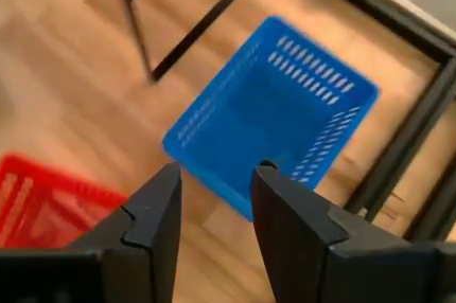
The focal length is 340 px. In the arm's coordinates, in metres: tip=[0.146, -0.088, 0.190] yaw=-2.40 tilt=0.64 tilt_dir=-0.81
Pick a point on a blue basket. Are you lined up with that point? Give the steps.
Blue basket: at (269, 127)
Spot straight below the gripper: (200, 201)
Error right in the image ≈ 0.068 m
Error up in the image ≈ 0.071 m
Image right, in the arm's axes = (cos(yaw), sin(yaw)) = (cos(-2.40), sin(-2.40)) = (-0.737, -0.675)
Image up, in the arm's axes = (-sin(yaw), cos(yaw)) = (0.675, -0.737)
Move = error right × image right + error up × image up = 0.068 × (-0.737, -0.675) + 0.071 × (0.675, -0.737) = (-0.002, -0.098) m
Goal = tip + move = (0.146, -0.088) + (-0.002, -0.098) = (0.144, -0.186) m
Distance to move = √((-0.002)² + (-0.098)²) = 0.098 m
Lined up (within 0.02 m)? 0.098 ≥ 0.02, so no
